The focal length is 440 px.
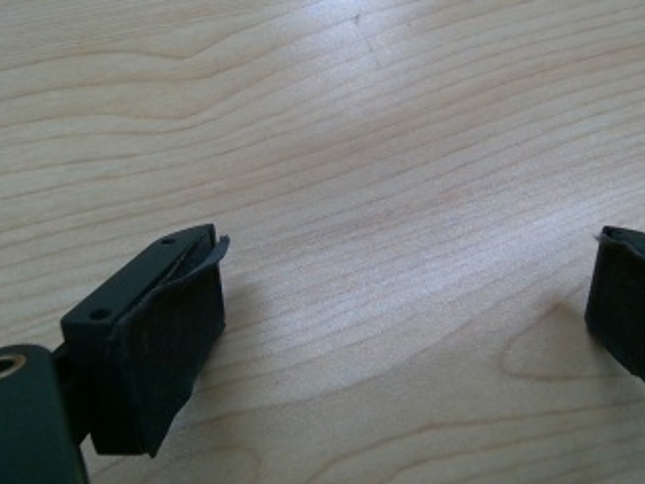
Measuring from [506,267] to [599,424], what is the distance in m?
0.038

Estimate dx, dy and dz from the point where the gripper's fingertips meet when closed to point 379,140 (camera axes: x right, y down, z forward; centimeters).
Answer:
(-0.3, -3.6, 1.0)

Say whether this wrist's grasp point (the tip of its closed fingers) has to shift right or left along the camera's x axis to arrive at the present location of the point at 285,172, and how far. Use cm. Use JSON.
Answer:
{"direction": "left", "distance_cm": 2.9}

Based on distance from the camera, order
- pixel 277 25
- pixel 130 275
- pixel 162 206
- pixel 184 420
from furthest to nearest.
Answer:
pixel 277 25, pixel 162 206, pixel 184 420, pixel 130 275

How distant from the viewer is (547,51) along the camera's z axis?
0.434 feet

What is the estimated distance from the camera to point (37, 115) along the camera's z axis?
137mm

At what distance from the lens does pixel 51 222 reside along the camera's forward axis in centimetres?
11.9

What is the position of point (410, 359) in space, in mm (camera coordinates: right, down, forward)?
(19, 26, 95)

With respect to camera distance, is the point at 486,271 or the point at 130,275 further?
the point at 486,271

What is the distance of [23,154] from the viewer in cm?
13.0

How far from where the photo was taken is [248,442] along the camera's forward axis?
3.58 inches

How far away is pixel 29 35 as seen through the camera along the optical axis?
0.503 feet

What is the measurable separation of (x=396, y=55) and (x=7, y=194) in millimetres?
118

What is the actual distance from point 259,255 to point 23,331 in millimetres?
56

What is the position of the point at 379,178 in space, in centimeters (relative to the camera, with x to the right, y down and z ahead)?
(1.6, -1.7, 11.6)

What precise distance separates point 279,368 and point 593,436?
0.220 feet

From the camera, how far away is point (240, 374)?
0.319 ft

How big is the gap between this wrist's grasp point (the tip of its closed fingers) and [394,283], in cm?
1.0

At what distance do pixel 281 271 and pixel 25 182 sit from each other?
0.077m

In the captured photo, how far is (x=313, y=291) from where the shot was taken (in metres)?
0.104

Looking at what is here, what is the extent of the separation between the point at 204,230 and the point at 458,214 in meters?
0.062

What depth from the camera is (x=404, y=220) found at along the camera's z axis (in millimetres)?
110

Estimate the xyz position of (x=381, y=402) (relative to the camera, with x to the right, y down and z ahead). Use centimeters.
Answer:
(1.3, 3.4, 9.2)

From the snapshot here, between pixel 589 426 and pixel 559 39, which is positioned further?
pixel 559 39

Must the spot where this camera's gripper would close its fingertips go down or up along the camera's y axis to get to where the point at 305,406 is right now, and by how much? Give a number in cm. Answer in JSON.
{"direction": "down", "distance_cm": 2.7}

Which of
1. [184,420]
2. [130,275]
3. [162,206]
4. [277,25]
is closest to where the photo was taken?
[130,275]
